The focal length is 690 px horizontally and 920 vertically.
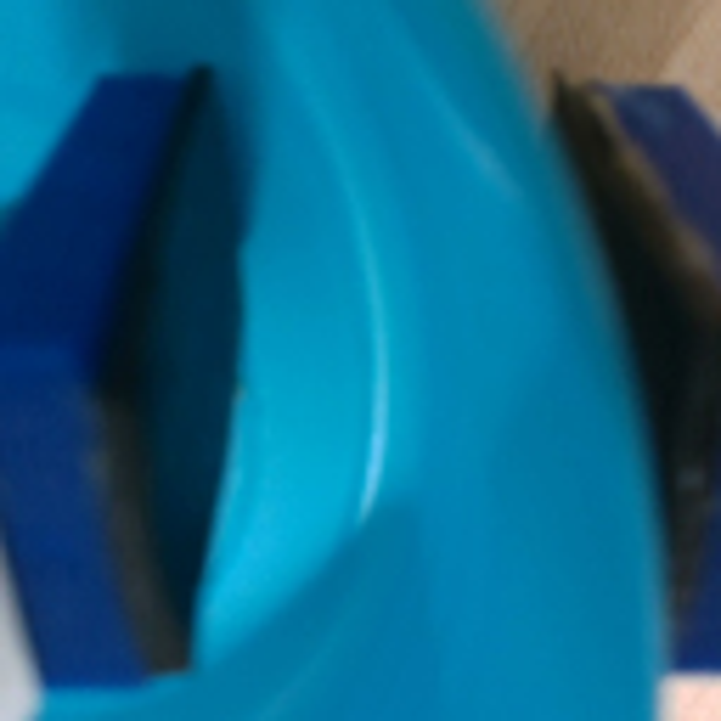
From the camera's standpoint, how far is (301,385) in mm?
93
